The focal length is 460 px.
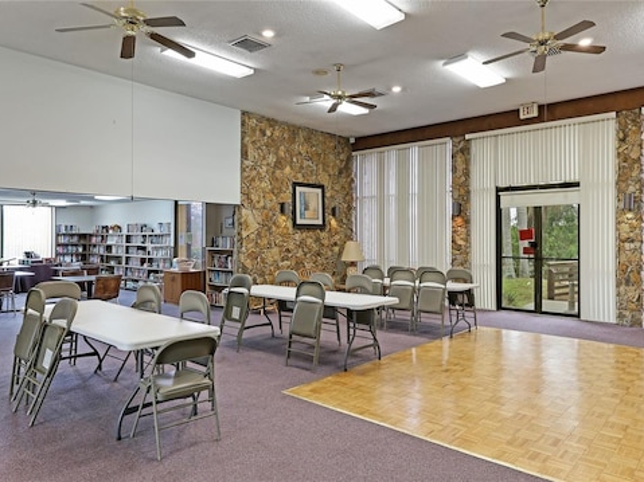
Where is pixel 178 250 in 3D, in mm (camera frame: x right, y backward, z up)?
(-3514, -11496, -231)

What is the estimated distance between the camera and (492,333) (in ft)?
22.5

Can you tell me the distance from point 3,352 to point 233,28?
4.88m

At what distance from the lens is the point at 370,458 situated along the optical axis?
9.95ft

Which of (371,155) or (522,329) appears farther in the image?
(371,155)

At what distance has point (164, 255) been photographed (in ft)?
38.8

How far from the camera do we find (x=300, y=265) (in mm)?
10014

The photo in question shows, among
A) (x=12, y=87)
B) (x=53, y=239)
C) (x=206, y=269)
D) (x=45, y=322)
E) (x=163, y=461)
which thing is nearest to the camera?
(x=163, y=461)

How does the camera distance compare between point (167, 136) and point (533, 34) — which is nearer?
point (533, 34)

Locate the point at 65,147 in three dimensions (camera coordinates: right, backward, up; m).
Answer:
(-3.58, -6.63, 1.32)

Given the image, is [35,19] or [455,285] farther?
[455,285]

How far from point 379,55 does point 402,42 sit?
0.48 metres

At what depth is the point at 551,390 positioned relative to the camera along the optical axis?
429cm

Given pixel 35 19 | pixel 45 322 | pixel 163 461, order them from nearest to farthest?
pixel 163 461 → pixel 45 322 → pixel 35 19

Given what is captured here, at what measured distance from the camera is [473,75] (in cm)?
655

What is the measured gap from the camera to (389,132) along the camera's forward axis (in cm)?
1052

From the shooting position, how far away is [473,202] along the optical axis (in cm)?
925

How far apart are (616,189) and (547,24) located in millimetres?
3802

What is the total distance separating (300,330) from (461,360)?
194 cm

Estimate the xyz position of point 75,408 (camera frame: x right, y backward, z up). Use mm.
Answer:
(-2062, -3982, -1413)

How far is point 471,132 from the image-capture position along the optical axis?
921 centimetres

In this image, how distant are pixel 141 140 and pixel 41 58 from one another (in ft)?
5.41

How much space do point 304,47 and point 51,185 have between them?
155 inches
